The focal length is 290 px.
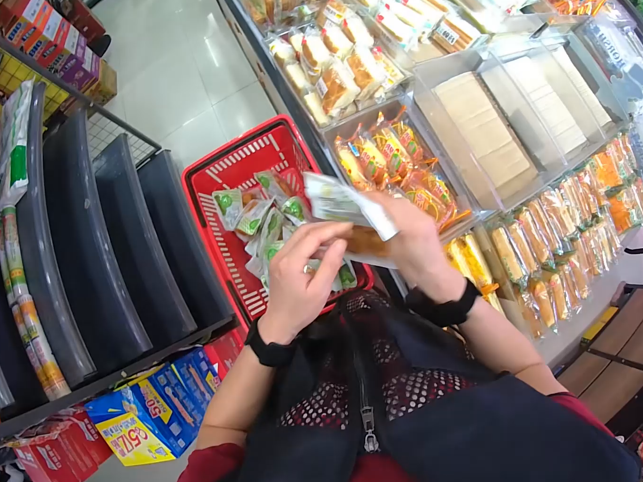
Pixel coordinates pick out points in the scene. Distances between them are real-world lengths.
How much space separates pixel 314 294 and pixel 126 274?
3.896 ft

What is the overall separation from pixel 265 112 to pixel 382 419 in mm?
1606

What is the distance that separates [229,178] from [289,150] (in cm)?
19.4

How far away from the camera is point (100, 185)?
108.6cm

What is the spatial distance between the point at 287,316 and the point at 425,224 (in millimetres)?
179

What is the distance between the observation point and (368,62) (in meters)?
0.47

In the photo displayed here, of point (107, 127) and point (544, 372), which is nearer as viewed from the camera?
point (544, 372)

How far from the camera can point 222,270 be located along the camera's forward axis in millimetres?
680

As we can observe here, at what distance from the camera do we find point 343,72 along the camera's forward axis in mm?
483

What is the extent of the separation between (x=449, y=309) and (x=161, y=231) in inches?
59.82

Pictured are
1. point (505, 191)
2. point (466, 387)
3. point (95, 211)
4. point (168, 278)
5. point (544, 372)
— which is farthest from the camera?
point (168, 278)

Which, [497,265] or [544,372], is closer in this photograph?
[544,372]

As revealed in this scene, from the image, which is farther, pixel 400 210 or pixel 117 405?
pixel 117 405

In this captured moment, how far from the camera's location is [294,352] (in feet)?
0.92

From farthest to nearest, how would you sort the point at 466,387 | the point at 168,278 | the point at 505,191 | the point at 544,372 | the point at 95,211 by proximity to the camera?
the point at 168,278
the point at 95,211
the point at 505,191
the point at 544,372
the point at 466,387

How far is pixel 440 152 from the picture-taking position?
1.807 ft

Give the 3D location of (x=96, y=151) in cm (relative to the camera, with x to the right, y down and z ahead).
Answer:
(-107.3, -41.0, 101.4)

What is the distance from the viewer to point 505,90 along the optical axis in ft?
1.56

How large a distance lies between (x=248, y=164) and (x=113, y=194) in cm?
78.9

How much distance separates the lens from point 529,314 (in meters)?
0.46

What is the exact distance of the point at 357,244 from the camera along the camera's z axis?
1.299ft

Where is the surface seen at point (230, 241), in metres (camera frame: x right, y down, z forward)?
(-0.249, 0.003, 0.770)

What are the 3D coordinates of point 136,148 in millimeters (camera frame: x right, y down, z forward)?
(-973, -474, 1231)
